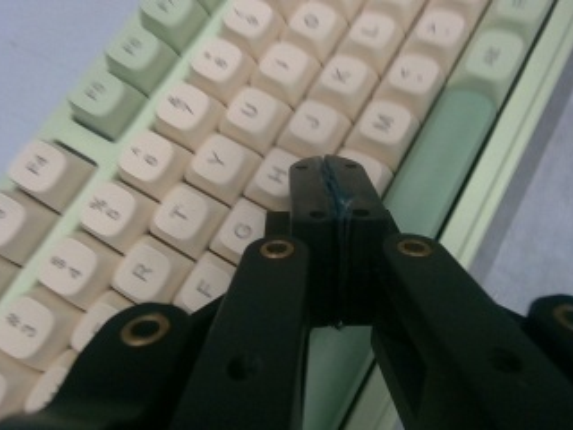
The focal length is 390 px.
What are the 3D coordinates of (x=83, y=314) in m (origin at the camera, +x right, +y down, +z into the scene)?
(-0.057, 0.028, 0.111)

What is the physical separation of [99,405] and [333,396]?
6.0 centimetres

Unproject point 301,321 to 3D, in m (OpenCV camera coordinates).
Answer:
(0.002, 0.017, 0.060)

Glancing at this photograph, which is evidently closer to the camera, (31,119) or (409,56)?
(409,56)

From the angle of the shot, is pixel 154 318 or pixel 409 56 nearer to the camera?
pixel 154 318

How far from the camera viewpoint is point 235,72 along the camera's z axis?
12.4cm

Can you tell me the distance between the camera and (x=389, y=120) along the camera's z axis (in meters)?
0.11

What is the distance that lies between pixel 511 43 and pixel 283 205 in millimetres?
86

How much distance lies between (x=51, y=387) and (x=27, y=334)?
0.02m

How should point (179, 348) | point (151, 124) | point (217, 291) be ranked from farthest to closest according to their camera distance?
point (151, 124) → point (217, 291) → point (179, 348)

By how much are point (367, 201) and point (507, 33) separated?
8.0cm

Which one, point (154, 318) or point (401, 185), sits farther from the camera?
point (401, 185)

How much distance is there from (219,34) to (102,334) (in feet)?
0.34

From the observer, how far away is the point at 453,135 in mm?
109

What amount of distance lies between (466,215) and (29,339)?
124 millimetres

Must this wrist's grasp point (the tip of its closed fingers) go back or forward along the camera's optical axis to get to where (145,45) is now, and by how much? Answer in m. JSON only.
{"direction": "forward", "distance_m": 0.020}

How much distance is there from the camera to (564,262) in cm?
11.8

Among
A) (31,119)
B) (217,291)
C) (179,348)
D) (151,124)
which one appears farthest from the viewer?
(31,119)

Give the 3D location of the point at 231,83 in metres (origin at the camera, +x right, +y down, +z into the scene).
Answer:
(-0.017, -0.042, 0.123)

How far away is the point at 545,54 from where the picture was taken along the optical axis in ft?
0.39

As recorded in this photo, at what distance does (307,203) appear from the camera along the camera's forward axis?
0.285 feet

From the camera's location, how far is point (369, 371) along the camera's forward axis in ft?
0.33

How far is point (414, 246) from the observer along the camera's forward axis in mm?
78

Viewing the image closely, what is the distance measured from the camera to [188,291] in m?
0.10

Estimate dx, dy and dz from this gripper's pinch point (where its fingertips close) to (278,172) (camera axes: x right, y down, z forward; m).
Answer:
(-0.012, -0.008, 0.005)

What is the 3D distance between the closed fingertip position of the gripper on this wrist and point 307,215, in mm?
25

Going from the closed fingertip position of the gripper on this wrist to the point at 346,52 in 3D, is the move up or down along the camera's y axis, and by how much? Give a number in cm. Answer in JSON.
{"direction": "up", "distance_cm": 4.7}
